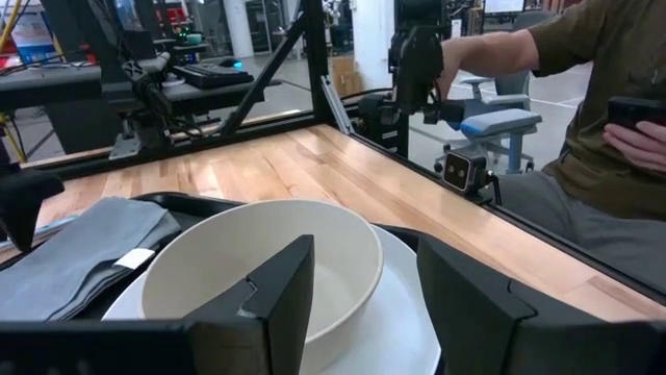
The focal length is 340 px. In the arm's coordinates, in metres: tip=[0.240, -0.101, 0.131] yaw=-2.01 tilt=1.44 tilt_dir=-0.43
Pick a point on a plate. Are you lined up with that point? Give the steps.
Plate: at (393, 348)
Where the gripper would land if lowered straight down: below the picture
Error right in the picture: about 0.022 m
Error up in the picture: about 0.079 m
Picture right, in the arm's axes = (cos(yaw), sin(yaw)) = (cos(-2.01), sin(-2.01)) = (-0.425, -0.905)
Picture up, in the arm's axes = (-sin(yaw), cos(yaw)) = (0.905, -0.425)
Move = error right * picture right + error up * picture up = 0.022 * (-0.425, -0.905) + 0.079 * (0.905, -0.425) = (0.062, -0.053) m
Goal = tip + move = (0.240, -0.101) + (0.062, -0.053) = (0.302, -0.154) m
Length of the move = sqrt(0.062^2 + (-0.053)^2) = 0.082 m
Lined up (within 0.02 m)? 0.082 >= 0.02, so no
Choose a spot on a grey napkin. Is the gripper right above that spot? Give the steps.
Grey napkin: at (47, 282)
Where the gripper would land if lowered straight down: below the picture
Error right in the picture: about -0.313 m
Error up in the picture: about 0.166 m
Picture right, in the arm's axes = (cos(yaw), sin(yaw)) = (cos(-2.01), sin(-2.01)) = (-0.425, -0.905)
Picture up, in the arm's axes = (-sin(yaw), cos(yaw)) = (0.905, -0.425)
Move = error right * picture right + error up * picture up = -0.313 * (-0.425, -0.905) + 0.166 * (0.905, -0.425) = (0.283, 0.213) m
Goal = tip + move = (0.240, -0.101) + (0.283, 0.213) = (0.523, 0.112) m
Length of the move = sqrt(0.283^2 + 0.213^2) = 0.354 m
Lined up (within 0.02 m)? 0.354 >= 0.02, so no
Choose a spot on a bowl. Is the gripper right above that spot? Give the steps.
Bowl: at (225, 246)
Where the gripper would land if lowered straight down: below the picture
Error right in the picture: about -0.123 m
Error up in the picture: about 0.166 m
Picture right, in the arm's axes = (cos(yaw), sin(yaw)) = (cos(-2.01), sin(-2.01)) = (-0.425, -0.905)
Picture up, in the arm's axes = (-sin(yaw), cos(yaw)) = (0.905, -0.425)
Move = error right * picture right + error up * picture up = -0.123 * (-0.425, -0.905) + 0.166 * (0.905, -0.425) = (0.203, 0.041) m
Goal = tip + move = (0.240, -0.101) + (0.203, 0.041) = (0.443, -0.060) m
Length of the move = sqrt(0.203^2 + 0.041^2) = 0.207 m
Lined up (within 0.02 m)? 0.207 >= 0.02, so no
